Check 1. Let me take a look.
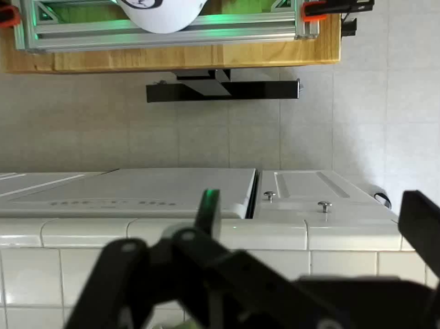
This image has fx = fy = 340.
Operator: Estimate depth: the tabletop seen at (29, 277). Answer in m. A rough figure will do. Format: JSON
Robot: {"estimate_m": 0.65}
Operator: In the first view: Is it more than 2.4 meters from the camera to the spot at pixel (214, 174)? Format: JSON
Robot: {"estimate": false}
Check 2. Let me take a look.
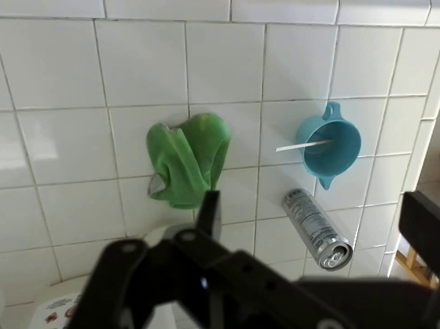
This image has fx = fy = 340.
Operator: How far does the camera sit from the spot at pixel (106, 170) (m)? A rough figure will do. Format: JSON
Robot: {"estimate_m": 0.52}
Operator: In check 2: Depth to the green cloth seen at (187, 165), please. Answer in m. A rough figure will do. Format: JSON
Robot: {"estimate_m": 0.50}
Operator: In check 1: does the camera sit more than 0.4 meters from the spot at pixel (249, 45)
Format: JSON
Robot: {"estimate": true}
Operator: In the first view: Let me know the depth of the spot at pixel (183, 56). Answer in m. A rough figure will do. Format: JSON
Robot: {"estimate_m": 0.59}
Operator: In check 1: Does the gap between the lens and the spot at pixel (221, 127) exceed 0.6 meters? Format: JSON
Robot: {"estimate": true}
